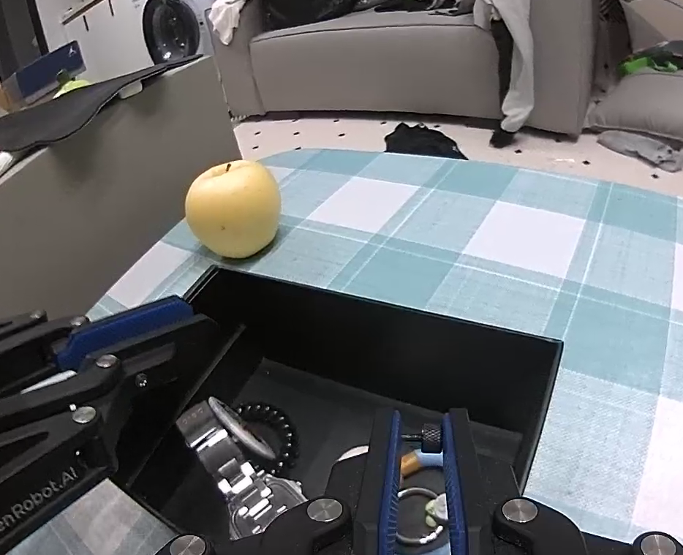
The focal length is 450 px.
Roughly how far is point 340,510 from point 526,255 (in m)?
0.26

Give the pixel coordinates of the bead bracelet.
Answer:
(278, 426)

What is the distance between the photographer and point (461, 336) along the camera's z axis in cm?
17.0

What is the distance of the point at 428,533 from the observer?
0.17m

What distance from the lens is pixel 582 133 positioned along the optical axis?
1.16 meters

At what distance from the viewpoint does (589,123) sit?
1.13m

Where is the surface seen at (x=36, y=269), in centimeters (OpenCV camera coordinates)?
(-29.8, -1.3, 36.3)

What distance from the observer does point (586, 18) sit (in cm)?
90.2

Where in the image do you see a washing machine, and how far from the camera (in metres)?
(172,14), 1.827 metres

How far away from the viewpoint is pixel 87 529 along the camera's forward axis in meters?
0.20

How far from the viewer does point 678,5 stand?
3.565 feet

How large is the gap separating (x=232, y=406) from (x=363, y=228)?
0.18 meters

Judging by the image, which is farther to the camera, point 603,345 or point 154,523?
point 603,345

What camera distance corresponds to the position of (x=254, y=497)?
181 millimetres

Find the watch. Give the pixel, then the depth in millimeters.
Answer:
(235, 471), 188 millimeters

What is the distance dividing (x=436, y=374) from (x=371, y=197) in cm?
22.9

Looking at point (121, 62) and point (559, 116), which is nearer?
point (559, 116)

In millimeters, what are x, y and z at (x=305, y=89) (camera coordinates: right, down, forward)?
(-148, -666, 1510)

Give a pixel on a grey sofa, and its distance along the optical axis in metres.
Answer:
(410,65), 1.230 metres

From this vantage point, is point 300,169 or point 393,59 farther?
point 393,59

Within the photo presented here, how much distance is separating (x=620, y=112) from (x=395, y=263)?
44.85 inches
